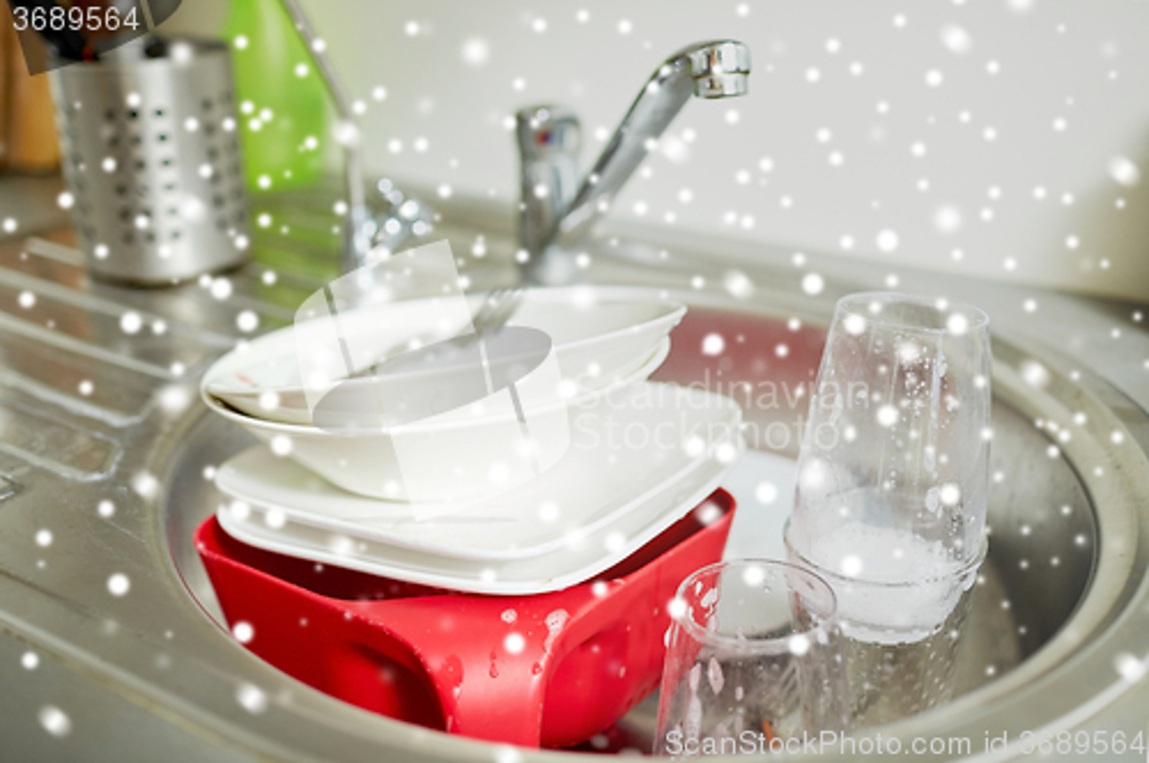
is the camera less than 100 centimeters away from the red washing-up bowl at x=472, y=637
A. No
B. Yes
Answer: B. Yes
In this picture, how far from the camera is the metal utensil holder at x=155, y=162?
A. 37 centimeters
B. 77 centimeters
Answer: B. 77 centimeters
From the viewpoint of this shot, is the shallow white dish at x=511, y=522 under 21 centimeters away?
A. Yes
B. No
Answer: B. No
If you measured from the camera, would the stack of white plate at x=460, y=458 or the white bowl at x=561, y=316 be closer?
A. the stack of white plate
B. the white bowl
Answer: A. the stack of white plate
